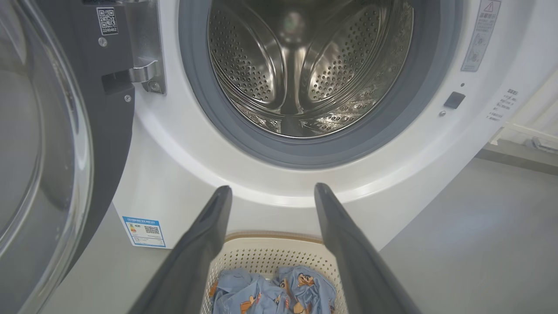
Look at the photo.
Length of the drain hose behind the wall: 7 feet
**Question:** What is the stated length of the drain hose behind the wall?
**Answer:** The drain hose is stated to be 7 feet long.

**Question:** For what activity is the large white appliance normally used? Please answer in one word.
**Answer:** Laundry

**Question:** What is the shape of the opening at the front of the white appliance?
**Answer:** Round, like a circle

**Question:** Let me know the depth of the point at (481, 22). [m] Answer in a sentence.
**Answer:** The depth of the point at (481, 22) is 0.245 meters.

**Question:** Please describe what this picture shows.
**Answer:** The picture shows an open front-loading washing machine with an empty metal drum, a light-coloured basket holding blue patterned fabric below it, and two dark gripper fingers in the foreground.

